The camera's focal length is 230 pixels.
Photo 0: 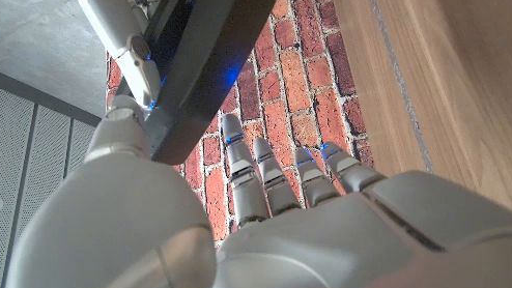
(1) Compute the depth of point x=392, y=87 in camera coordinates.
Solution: 35.9 centimetres
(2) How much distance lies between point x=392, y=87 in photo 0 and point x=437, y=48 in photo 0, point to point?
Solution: 13.2 centimetres
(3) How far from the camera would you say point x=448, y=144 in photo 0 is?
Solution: 23.6 centimetres
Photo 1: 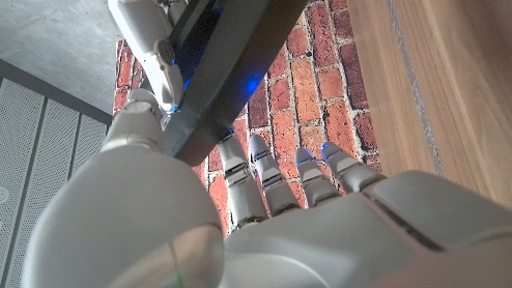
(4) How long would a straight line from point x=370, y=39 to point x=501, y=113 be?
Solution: 36.4 centimetres
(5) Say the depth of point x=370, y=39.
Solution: 49.4 centimetres
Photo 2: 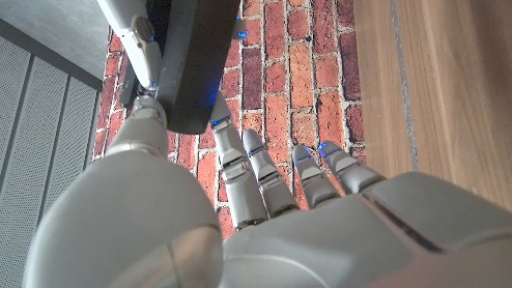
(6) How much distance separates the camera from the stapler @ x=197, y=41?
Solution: 13.4 centimetres
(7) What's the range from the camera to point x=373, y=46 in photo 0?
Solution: 41.1 centimetres
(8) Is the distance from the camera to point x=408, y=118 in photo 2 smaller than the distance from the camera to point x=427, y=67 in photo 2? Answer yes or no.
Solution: no
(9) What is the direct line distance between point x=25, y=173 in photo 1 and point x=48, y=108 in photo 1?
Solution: 35.4 centimetres
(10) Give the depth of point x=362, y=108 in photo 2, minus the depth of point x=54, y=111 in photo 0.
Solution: -70.7 centimetres
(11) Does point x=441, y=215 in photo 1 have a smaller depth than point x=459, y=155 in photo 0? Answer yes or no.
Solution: yes
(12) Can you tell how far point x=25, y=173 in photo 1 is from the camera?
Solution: 108.0 centimetres
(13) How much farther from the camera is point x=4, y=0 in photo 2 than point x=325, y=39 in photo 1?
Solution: 28.9 centimetres
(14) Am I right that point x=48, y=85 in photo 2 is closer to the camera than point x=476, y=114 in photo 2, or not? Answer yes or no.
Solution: no
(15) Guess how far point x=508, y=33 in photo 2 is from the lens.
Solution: 15.8 centimetres
